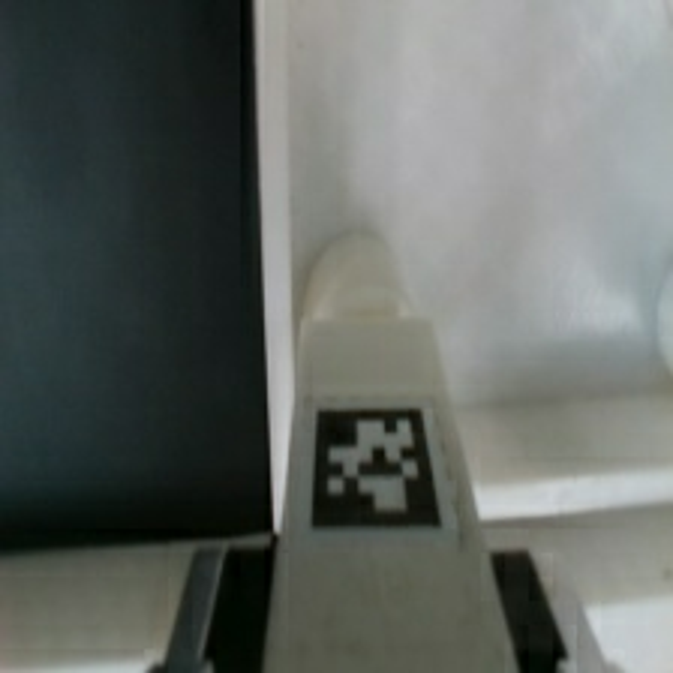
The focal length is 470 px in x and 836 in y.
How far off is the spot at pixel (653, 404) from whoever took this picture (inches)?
6.5 in
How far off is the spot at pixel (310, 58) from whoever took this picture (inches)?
5.1 in
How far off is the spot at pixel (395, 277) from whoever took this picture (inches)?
5.5 in
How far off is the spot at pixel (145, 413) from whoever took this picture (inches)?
6.0 in
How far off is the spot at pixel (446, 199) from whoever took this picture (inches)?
5.6 in
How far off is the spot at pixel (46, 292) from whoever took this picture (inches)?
5.5 in
